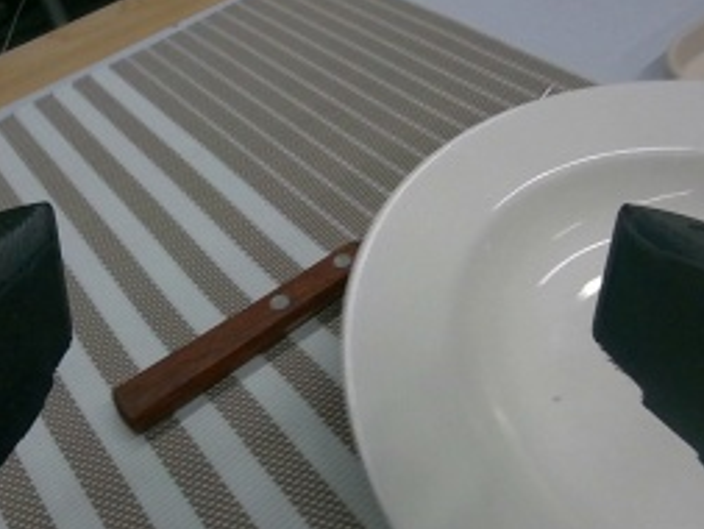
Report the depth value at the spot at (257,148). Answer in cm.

about 26.7 centimeters

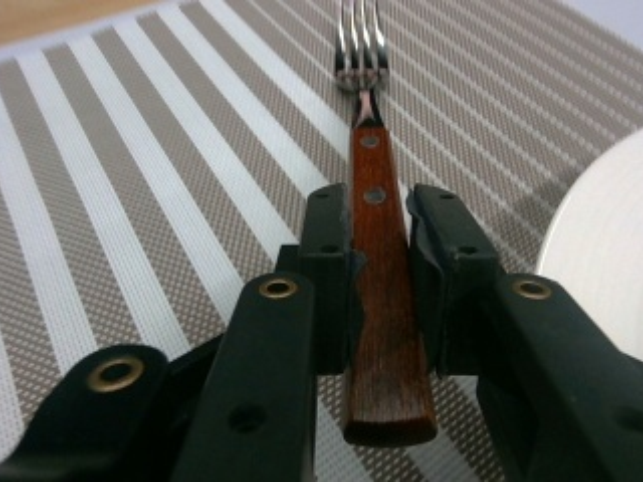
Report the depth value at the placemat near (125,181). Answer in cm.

about 16.6 centimeters

